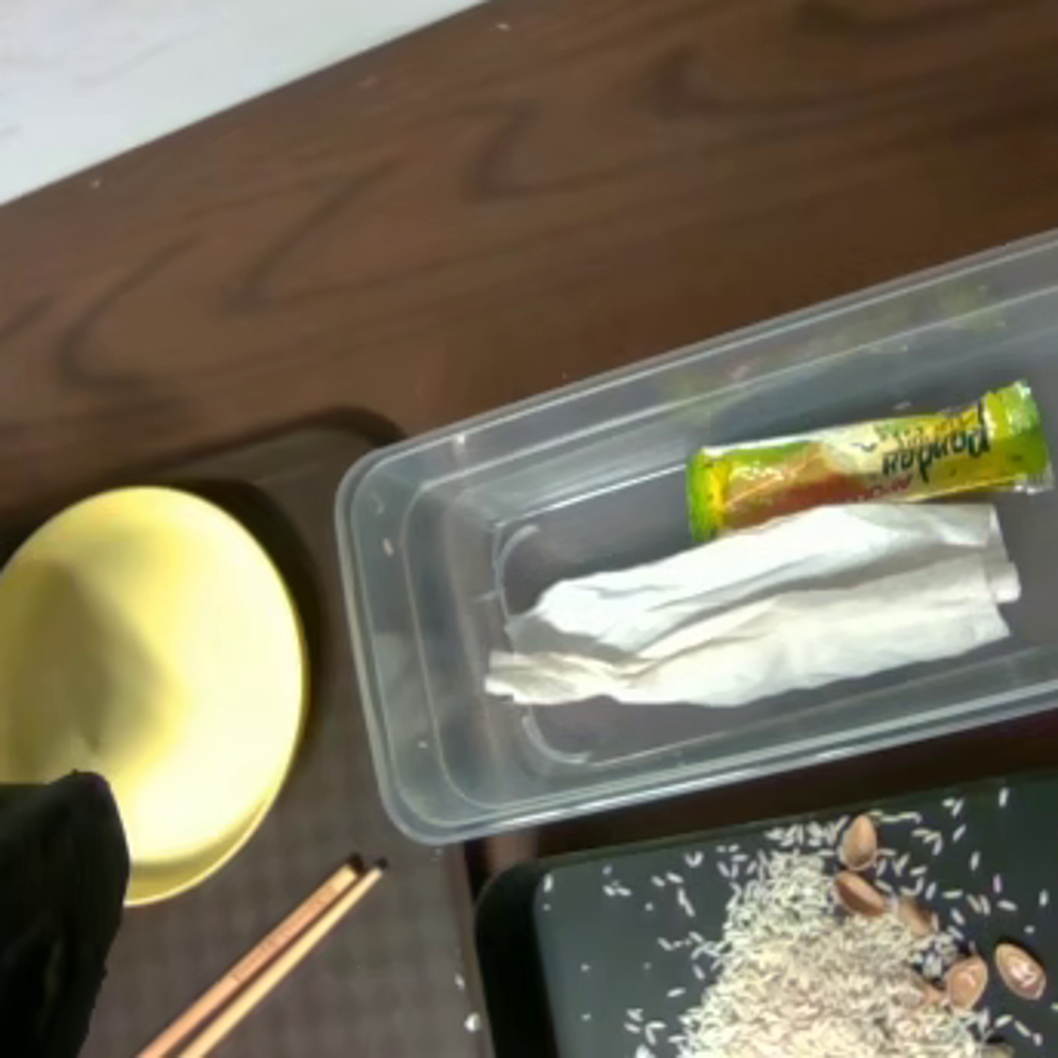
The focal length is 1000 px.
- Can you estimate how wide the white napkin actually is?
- 6.2 centimetres
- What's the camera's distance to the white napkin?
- 35.8 centimetres
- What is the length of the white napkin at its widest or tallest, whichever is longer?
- 19.5 centimetres
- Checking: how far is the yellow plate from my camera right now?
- 47.3 centimetres
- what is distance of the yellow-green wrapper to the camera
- 36.3 centimetres
